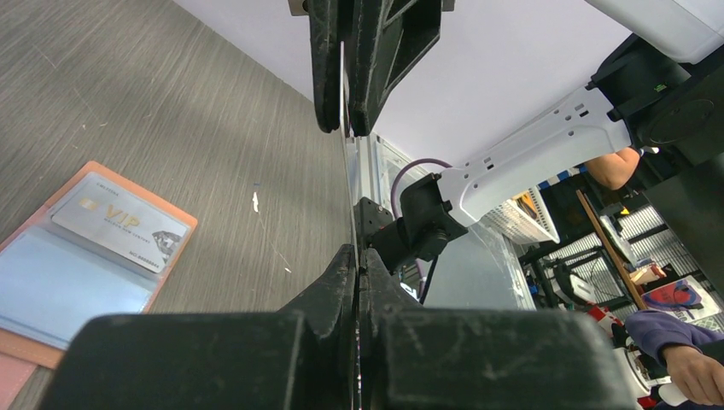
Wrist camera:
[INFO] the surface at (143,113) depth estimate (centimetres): 39.0
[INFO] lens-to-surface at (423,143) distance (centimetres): 79.1
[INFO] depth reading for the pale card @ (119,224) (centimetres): 30.4
